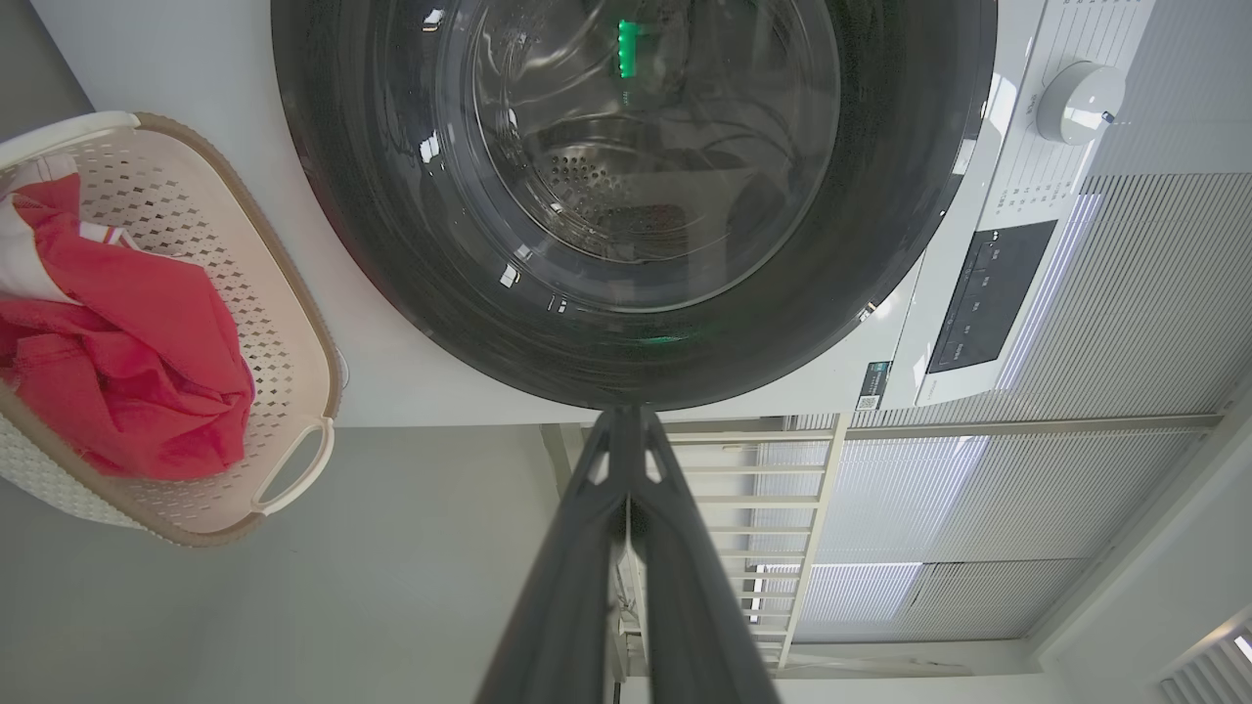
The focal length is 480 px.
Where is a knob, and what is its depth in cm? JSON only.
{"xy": [1080, 104], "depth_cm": 34.9}
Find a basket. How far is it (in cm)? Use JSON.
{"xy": [162, 189], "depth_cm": 38.2}
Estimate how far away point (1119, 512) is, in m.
2.026
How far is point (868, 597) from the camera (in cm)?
251.2
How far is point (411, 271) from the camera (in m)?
0.415
